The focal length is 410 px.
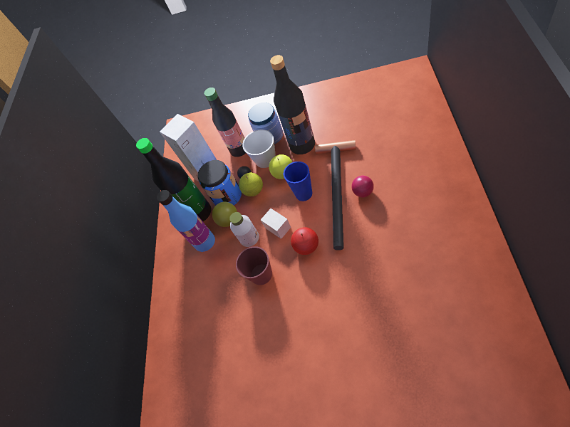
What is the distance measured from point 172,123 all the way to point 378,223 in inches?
22.74

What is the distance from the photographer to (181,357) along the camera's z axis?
3.088 feet

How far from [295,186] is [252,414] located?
519 mm

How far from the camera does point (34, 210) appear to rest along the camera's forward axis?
922mm

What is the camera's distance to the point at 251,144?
1157mm

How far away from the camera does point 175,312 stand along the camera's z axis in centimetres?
100.2

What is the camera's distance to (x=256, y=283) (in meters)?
0.971

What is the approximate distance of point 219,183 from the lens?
3.380 ft

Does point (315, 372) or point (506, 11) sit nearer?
point (506, 11)

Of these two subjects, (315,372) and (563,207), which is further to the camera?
(315,372)

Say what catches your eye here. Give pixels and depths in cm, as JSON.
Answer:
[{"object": "bottle", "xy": [226, 124], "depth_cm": 109.4}, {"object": "hammer", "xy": [336, 186], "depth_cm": 104.8}, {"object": "cup", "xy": [260, 145], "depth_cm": 117.6}]

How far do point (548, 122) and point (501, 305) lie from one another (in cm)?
38.9

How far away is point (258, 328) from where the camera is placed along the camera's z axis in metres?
0.934

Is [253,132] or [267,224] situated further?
[253,132]

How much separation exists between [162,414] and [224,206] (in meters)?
0.496

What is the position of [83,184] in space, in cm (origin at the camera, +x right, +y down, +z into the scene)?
(-55.2, -7.9, 111.3)

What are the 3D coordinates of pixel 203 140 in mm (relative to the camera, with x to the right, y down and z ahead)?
(-215, -193, 1075)

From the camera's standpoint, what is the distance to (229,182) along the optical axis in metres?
1.052
